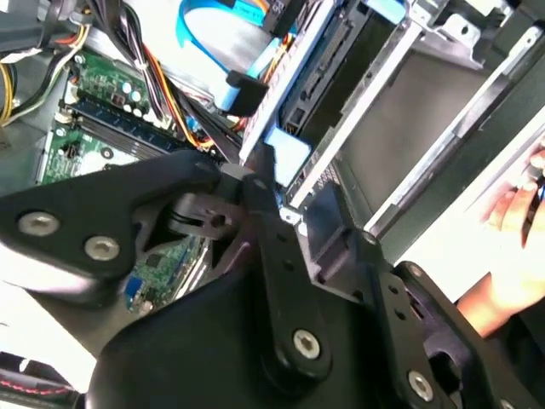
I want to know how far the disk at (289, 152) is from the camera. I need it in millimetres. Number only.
175
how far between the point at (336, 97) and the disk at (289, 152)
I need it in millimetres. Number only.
36
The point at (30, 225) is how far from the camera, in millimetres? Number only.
62
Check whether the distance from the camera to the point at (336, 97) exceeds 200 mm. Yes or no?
no
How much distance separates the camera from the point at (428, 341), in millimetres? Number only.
103
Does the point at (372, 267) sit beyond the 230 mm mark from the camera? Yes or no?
no
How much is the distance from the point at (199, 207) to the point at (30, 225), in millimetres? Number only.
47
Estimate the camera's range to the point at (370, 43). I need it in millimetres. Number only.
153
